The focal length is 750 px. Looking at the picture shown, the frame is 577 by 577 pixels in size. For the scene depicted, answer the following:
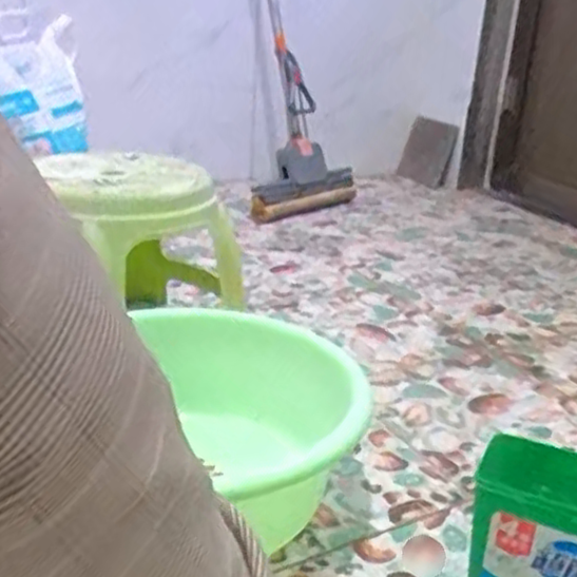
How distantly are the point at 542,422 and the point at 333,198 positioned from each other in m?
1.077

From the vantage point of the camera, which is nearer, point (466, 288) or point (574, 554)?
point (574, 554)

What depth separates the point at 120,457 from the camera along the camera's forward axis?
179mm

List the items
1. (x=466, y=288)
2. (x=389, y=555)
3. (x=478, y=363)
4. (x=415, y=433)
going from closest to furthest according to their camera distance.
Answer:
(x=389, y=555) < (x=415, y=433) < (x=478, y=363) < (x=466, y=288)

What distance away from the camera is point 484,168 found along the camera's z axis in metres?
2.361

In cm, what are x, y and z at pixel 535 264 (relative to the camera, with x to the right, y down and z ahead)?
(54.5, -5.4, 162.5)

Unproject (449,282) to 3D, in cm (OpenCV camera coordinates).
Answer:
(32.9, -1.3, 151.0)

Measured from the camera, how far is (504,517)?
0.614 metres

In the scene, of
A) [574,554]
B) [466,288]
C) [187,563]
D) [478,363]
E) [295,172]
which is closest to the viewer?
[187,563]

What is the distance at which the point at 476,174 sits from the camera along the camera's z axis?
2.387 metres

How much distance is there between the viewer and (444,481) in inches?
32.90

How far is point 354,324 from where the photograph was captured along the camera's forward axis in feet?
4.134

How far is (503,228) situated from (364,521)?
1.252m

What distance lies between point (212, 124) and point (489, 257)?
0.846m

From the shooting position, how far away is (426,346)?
3.988ft

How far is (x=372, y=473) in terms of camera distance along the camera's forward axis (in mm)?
846

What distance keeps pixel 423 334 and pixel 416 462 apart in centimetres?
41.8

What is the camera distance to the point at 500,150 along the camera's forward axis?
7.651ft

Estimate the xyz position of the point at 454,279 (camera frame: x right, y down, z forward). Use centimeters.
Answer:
(34.3, -2.0, 153.1)

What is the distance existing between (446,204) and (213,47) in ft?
2.435

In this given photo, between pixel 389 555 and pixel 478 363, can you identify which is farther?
pixel 478 363

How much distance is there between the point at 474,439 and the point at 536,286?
64.6 cm
